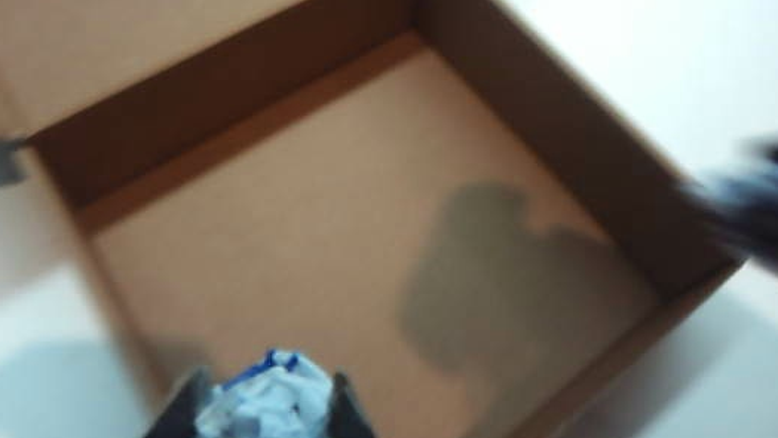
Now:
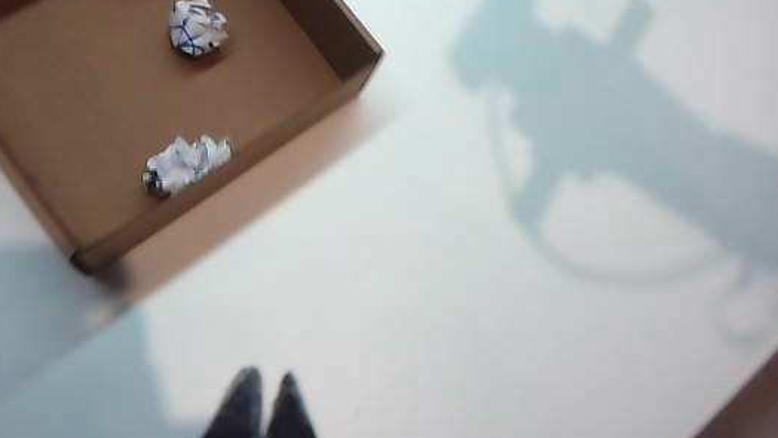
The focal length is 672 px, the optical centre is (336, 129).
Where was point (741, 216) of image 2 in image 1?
out of view
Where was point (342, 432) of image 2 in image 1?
out of view
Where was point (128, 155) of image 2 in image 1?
hidden
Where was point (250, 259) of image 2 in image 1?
out of view
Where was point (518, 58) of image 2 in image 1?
out of view
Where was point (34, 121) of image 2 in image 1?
[210, 337]
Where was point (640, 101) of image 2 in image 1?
out of view
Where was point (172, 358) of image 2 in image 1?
out of view
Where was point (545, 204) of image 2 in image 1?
out of view
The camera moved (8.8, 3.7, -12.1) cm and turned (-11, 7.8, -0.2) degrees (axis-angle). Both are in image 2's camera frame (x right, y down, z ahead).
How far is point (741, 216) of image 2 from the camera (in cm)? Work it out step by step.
Match in image 1: out of view, so can't triangulate
Estimated depth ~ 47.5 cm
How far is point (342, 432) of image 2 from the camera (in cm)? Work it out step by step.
Match in image 1: out of view, so can't triangulate
Estimated depth ~ 38.3 cm
